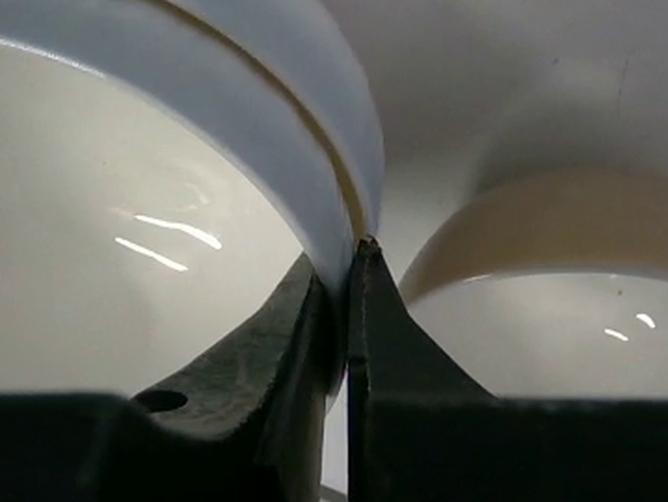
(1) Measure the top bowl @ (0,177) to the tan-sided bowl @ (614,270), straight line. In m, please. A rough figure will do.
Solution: My estimate is 0.14 metres.
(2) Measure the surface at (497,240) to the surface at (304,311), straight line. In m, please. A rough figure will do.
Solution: My estimate is 0.08 metres.
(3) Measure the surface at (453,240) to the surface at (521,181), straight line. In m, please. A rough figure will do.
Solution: My estimate is 0.03 metres.
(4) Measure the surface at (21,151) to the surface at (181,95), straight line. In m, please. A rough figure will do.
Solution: My estimate is 0.09 metres.
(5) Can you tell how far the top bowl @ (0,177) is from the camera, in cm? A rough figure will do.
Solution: 18 centimetres, roughly.
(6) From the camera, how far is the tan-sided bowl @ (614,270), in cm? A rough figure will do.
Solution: Depth: 15 centimetres.
